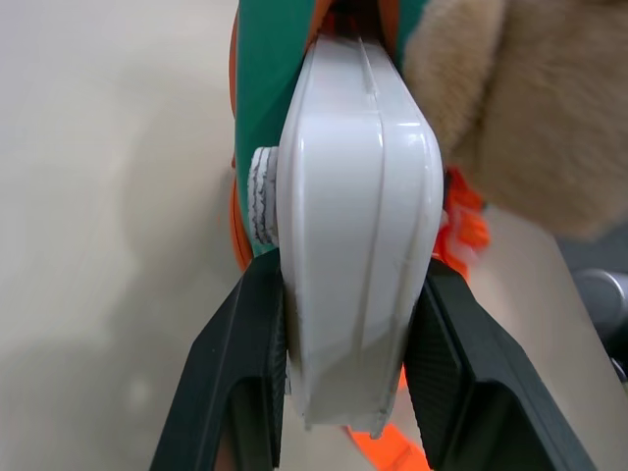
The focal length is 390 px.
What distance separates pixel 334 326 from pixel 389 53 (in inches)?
2.65

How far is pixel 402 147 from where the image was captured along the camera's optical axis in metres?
0.063

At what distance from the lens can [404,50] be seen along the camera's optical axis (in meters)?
0.094

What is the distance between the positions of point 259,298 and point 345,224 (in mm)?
19

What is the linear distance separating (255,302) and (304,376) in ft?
0.070

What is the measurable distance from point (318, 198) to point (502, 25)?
6.8cm

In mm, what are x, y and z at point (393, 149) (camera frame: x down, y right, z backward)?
(-14, 13, -63)

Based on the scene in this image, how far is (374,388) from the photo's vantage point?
79mm

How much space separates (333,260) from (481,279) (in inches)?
9.66

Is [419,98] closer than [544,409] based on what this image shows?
No

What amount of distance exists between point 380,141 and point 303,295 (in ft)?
0.094

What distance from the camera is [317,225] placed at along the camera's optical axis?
0.063 meters

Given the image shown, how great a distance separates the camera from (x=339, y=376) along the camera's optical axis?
0.077 metres

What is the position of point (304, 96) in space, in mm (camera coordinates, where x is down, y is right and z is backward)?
(-27, -2, -73)

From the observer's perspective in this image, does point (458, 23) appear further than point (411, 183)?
Yes

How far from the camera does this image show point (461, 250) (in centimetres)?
28.0

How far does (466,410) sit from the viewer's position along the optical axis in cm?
5.9

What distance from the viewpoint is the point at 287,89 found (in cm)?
10.0

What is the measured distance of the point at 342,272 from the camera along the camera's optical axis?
0.065 meters

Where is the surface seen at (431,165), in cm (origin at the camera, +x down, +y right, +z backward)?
(-1.2, 1.9, -6.3)

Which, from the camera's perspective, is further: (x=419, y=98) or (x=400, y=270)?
(x=419, y=98)
